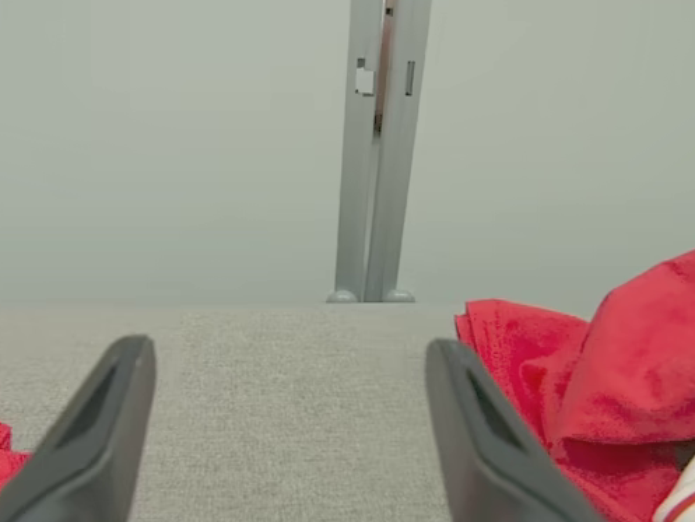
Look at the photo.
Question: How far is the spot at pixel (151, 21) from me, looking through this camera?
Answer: 69cm

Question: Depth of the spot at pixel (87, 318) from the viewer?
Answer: 46cm

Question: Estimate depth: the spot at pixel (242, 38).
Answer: 71cm

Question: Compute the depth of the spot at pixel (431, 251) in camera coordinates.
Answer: 84cm

